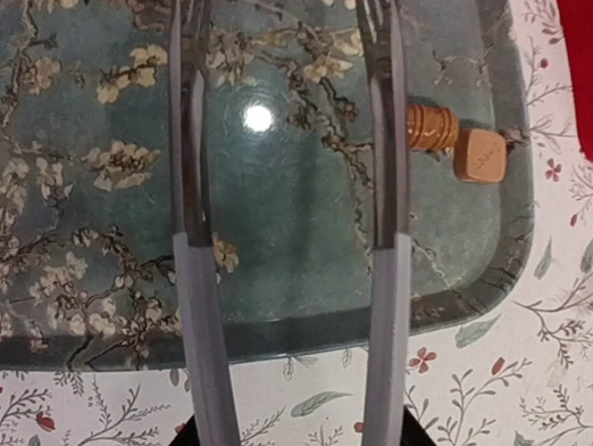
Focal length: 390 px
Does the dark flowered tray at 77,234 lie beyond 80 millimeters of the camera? yes
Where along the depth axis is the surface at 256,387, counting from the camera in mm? 176 millimeters
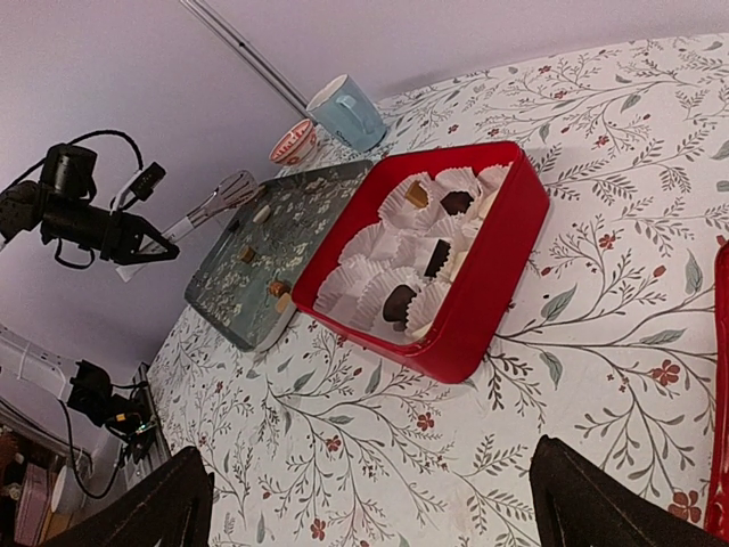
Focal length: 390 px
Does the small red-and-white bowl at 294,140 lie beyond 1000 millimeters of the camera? no
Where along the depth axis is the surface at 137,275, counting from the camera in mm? 744 millimeters
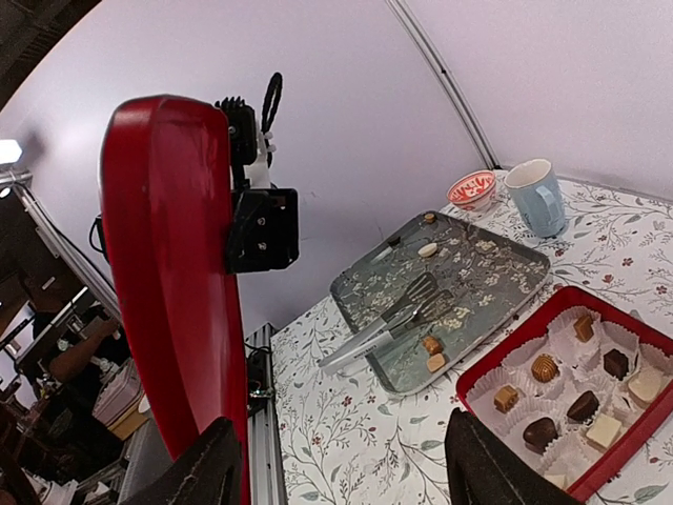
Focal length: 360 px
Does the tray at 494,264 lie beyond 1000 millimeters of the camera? no
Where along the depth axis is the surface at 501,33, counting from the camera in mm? 530 millimeters
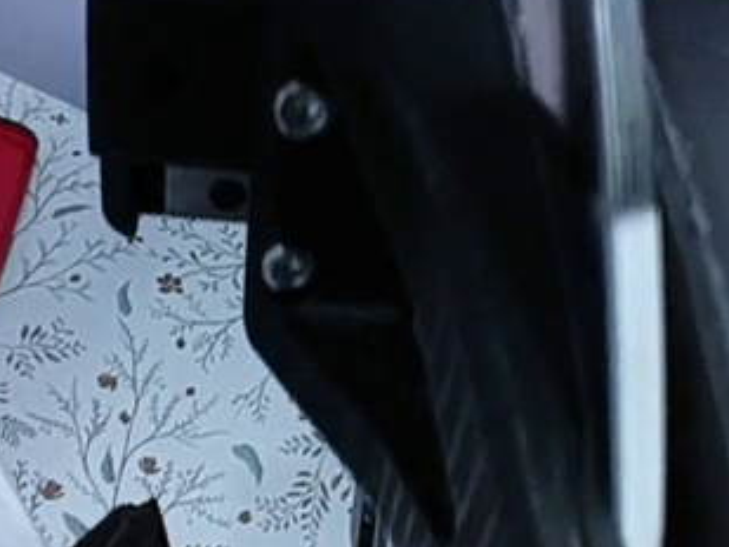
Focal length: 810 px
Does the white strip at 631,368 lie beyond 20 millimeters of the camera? yes
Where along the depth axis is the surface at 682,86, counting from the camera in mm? 60 millimeters
